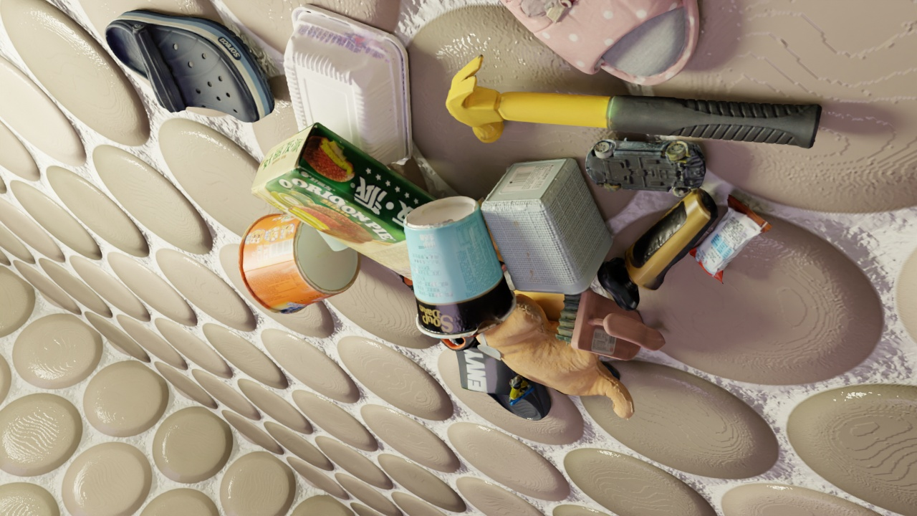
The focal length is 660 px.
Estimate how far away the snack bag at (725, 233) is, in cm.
60.6
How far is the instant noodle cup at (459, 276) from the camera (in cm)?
68.2
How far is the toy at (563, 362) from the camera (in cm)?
83.6
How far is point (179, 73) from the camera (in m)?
0.737
